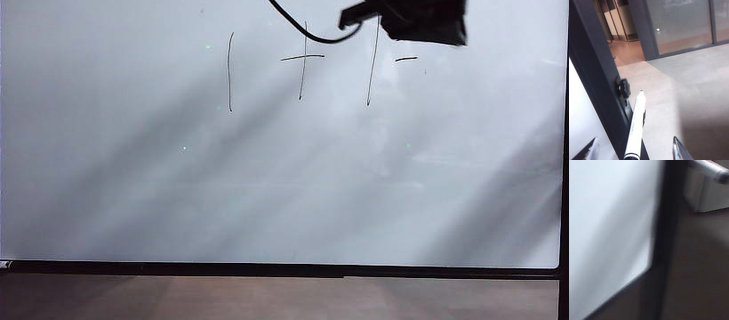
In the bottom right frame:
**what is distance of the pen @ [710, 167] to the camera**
It's 368 millimeters away.

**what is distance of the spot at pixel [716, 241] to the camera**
It's 1477 millimeters away.

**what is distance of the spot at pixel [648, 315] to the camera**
It's 626 millimeters away.

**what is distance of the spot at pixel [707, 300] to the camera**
It's 1258 millimeters away.

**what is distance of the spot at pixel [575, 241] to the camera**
It's 324 millimeters away.

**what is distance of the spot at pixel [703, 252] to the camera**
It's 1428 millimeters away.

